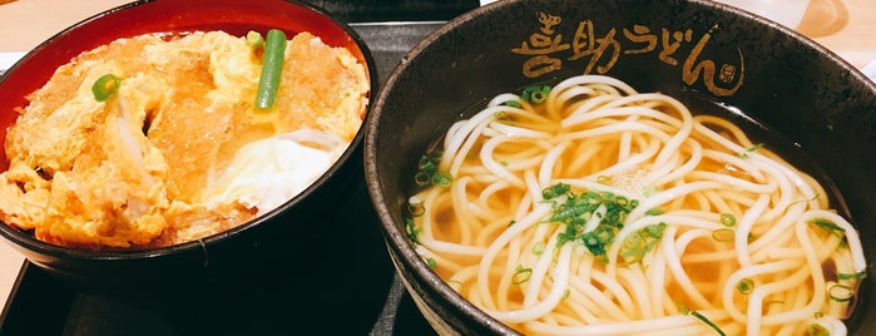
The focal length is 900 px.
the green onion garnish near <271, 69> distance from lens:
392mm
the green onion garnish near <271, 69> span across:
9mm
